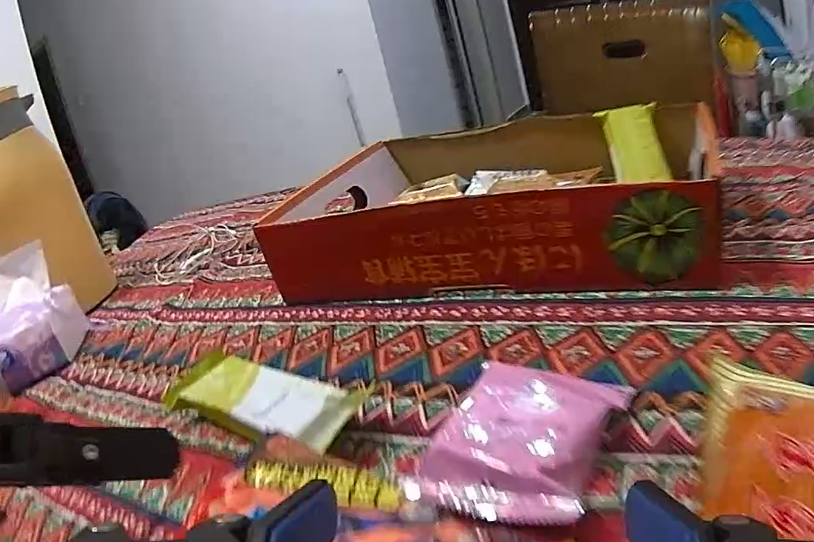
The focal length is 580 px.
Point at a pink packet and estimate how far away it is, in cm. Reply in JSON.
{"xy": [522, 446], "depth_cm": 22.3}
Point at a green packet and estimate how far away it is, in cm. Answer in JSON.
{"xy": [267, 400], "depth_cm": 29.0}
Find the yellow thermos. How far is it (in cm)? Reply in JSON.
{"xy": [35, 199], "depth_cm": 50.4}
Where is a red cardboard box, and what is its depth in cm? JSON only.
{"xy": [498, 245], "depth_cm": 35.2}
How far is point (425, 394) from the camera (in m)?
0.30
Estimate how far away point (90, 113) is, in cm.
326.9
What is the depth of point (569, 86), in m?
1.13
